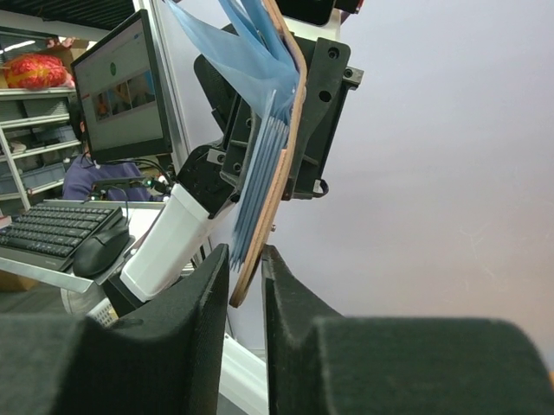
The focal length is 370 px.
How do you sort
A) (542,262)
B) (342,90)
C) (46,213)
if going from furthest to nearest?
(46,213), (542,262), (342,90)

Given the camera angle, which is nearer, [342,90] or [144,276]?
[342,90]

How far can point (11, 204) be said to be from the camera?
375.8 centimetres

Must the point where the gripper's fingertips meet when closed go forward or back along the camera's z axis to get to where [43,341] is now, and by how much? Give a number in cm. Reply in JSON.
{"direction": "back", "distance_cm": 11.7}

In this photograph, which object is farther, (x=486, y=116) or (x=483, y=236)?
(x=483, y=236)

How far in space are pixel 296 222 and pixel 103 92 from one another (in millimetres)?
427

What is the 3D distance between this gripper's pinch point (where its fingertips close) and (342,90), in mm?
154

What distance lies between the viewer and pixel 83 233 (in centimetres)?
58.3

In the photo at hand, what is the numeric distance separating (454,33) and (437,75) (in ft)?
0.205

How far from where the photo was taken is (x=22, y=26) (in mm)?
4079

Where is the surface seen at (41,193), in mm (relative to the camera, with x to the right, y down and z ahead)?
(-2570, -156, 3936)

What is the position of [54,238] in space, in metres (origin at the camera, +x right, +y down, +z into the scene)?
(-0.378, 0.052, 0.614)

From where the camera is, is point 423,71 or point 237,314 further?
point 237,314

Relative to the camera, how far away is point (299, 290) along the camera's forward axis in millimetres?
97

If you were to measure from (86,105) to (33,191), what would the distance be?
3.844 metres

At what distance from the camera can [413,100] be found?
60.6 centimetres

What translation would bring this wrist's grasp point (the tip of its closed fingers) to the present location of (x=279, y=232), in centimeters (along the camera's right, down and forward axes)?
(1.6, 2.9, 58.3)

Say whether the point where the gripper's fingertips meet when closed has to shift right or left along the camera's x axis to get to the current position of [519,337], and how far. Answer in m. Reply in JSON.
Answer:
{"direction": "right", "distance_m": 0.034}

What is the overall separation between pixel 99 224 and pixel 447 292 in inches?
24.38

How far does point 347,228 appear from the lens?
698 millimetres

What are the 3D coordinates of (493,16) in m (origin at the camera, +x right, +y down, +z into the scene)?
(0.314, -0.277, 0.547)

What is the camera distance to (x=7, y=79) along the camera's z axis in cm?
371.3

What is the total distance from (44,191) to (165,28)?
4.060 meters

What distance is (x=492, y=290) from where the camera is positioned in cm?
66.7

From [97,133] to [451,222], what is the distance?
0.677m

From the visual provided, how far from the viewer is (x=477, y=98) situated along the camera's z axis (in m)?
0.584

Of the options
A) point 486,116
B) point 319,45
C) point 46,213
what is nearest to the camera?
point 319,45
